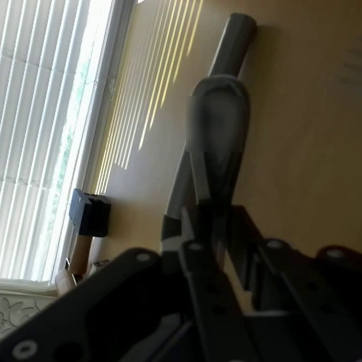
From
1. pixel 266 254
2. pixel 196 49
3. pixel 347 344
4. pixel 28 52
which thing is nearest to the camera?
pixel 347 344

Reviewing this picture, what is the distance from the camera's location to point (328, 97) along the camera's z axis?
211 millimetres

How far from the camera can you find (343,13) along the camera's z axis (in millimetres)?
212

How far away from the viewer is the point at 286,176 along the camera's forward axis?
22.8cm

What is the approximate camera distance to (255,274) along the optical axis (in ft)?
0.416

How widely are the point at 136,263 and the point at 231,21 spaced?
222 mm

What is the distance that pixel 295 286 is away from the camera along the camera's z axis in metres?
0.105

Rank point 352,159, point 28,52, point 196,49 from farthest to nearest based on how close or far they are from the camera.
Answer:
point 28,52 > point 196,49 > point 352,159

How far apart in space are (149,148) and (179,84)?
3.38 inches

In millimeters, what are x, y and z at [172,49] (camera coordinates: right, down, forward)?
(-9, -149, 421)

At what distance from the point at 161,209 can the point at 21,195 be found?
0.371m

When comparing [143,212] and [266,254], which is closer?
[266,254]

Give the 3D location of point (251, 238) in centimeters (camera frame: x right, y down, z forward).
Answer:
(2.6, 2.1, 13.9)

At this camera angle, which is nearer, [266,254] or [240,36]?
[266,254]

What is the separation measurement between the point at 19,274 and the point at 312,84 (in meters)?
0.630

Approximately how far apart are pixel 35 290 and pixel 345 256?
560 millimetres

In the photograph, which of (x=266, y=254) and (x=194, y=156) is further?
(x=194, y=156)

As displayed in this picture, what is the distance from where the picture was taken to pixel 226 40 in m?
0.277

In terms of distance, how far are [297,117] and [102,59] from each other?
18.75 inches

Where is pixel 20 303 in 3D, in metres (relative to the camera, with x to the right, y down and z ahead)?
(-0.256, 0.196, 0.570)

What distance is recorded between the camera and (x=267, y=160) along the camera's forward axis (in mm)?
246

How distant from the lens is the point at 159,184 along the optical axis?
0.390 meters

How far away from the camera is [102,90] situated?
63.4 cm
